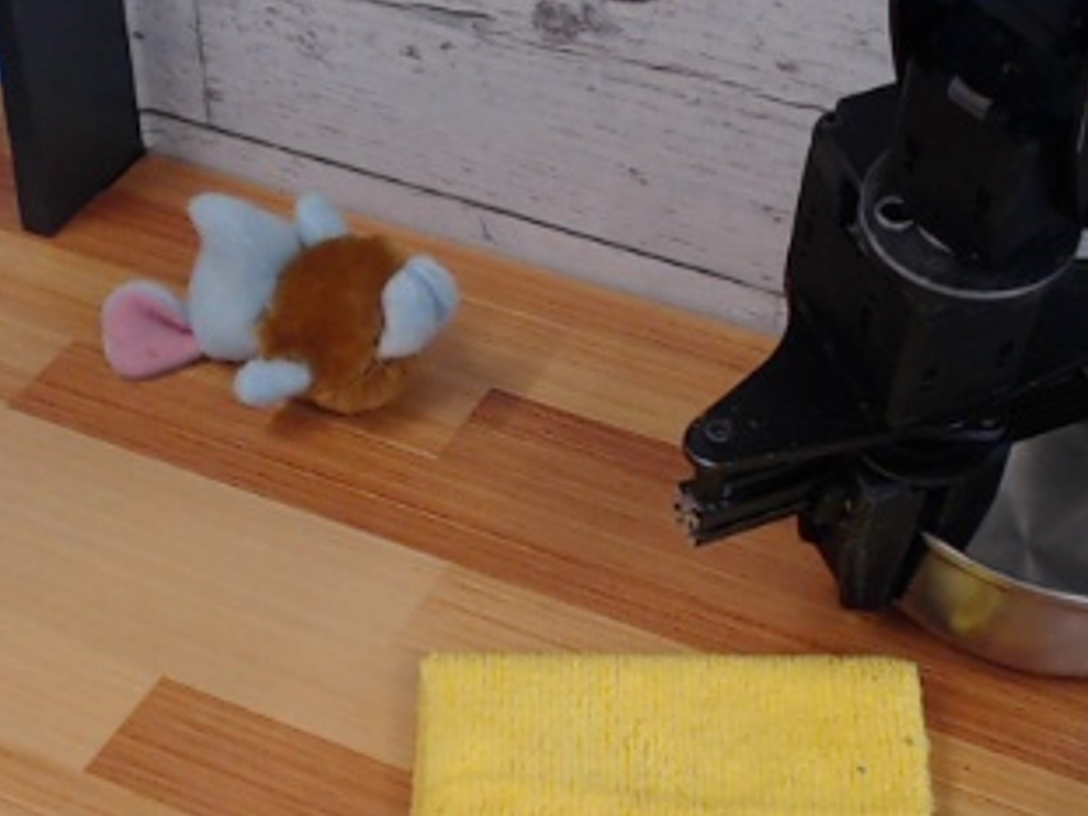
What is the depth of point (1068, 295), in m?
0.430
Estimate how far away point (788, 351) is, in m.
0.420
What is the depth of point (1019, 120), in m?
0.344
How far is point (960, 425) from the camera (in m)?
0.411
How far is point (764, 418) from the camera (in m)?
0.410
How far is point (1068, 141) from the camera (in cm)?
34.2
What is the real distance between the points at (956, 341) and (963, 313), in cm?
0.8
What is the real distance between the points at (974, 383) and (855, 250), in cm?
3.5
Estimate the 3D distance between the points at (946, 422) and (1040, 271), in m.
0.046
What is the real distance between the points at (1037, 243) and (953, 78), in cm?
3.9
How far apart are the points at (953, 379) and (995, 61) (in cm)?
6.9
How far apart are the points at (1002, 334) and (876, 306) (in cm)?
2.4
